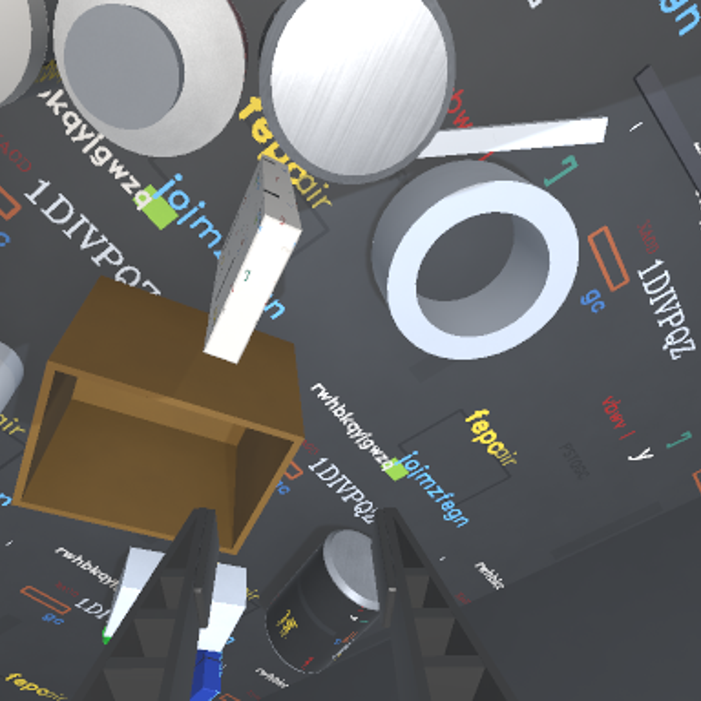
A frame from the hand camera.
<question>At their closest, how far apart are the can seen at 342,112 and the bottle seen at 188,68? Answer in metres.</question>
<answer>Around 0.005 meters</answer>
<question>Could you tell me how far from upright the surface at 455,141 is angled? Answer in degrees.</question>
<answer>Around 89 degrees</answer>
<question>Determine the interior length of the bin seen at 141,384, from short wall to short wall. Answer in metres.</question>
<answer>Around 0.124 meters</answer>
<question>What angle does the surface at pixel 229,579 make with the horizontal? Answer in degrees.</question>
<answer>Around 90 degrees</answer>
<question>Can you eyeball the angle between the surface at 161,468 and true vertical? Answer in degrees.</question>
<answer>Around 0 degrees</answer>
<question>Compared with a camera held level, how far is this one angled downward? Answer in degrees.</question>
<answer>Around 57 degrees</answer>
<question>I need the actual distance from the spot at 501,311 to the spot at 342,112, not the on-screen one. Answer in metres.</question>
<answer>Around 0.194 meters</answer>
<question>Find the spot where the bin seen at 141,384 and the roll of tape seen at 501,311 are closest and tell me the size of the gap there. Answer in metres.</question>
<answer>Around 0.069 meters</answer>
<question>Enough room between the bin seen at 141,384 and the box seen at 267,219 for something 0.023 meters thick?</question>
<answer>Yes</answer>
